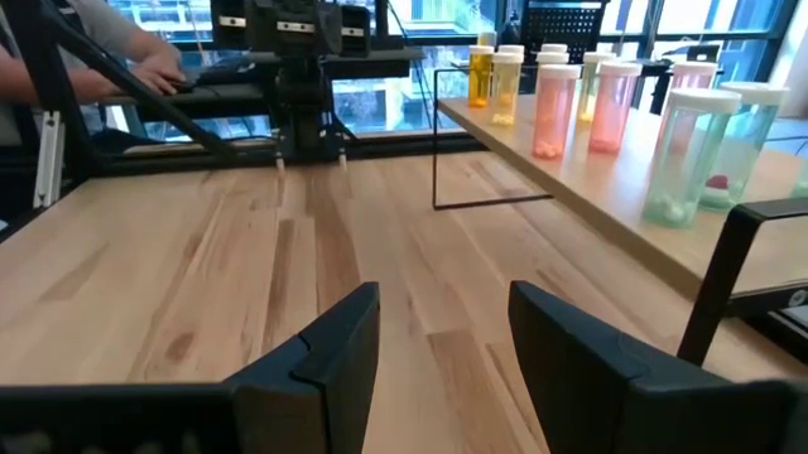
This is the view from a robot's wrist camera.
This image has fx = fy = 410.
### How far away does the white cap at (705, 100) sit from the point where this was shot?
17.0 cm

### Work out how long the pink bottle at (619, 71) is.
6.3 cm

### what is distance of the pink bottle at (619, 71) to the camera
27.5 cm

### how far is the white cap at (705, 100) from the pink bottle at (619, 71) in real life
11.9 cm

